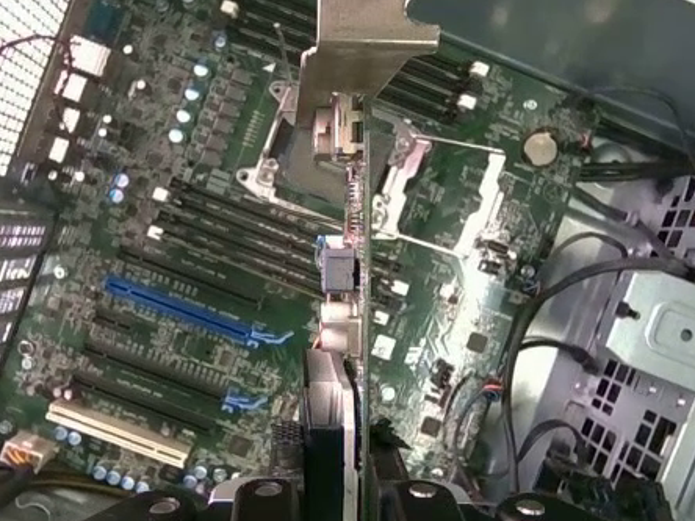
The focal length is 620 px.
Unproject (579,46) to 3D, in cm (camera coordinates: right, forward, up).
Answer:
(11.9, 32.1, 11.0)

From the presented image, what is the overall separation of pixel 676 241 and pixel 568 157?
80mm

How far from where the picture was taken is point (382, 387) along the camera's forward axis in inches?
14.87

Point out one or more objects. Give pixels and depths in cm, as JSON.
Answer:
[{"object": "green motherboard", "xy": [198, 186], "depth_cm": 35.9}, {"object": "gpu", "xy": [338, 387], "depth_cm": 14.4}]

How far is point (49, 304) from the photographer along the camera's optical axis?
1.176 ft

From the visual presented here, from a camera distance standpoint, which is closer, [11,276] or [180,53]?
[11,276]

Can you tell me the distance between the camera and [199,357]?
0.367m

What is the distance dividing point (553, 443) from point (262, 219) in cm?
22.6

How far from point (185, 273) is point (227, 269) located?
0.025 m

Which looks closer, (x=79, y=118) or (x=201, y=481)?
(x=79, y=118)

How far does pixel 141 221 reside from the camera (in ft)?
1.181

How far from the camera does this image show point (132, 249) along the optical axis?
0.360 m

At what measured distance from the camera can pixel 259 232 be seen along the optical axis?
0.366 metres

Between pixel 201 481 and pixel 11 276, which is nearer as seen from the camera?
pixel 11 276

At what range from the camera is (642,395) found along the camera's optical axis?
354 mm

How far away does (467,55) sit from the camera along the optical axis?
1.216ft

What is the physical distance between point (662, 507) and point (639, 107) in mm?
219

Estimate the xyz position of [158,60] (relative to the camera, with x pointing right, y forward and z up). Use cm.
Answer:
(-11.2, 35.8, 11.9)
